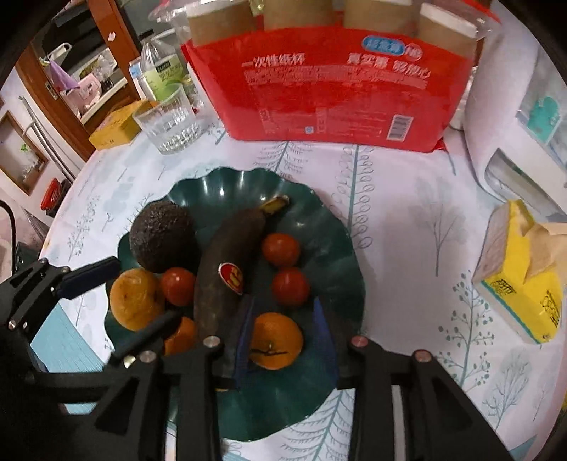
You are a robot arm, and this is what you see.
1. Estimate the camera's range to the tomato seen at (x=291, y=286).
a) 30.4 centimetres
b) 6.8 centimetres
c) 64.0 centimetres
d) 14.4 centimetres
d)
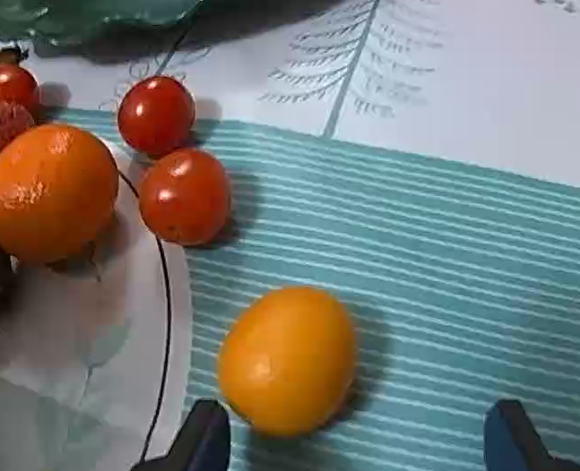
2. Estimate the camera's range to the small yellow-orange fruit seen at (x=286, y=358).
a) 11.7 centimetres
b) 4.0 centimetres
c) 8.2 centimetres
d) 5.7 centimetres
a)
